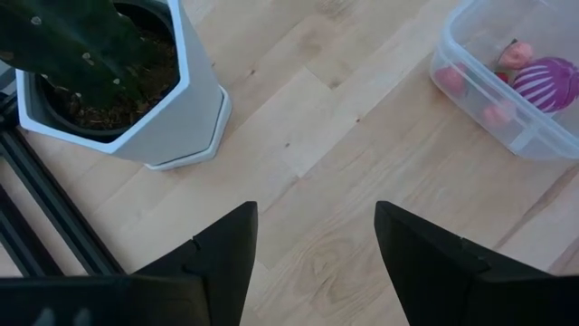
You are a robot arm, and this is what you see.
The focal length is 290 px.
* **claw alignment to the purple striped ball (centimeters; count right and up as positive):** [23.5, 3.6]
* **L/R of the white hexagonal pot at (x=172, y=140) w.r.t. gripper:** left
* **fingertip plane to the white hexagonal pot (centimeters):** 15.1
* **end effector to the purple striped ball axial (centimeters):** 19.6
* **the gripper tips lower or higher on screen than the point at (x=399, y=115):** lower
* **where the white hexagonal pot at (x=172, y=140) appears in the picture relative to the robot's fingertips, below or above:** above
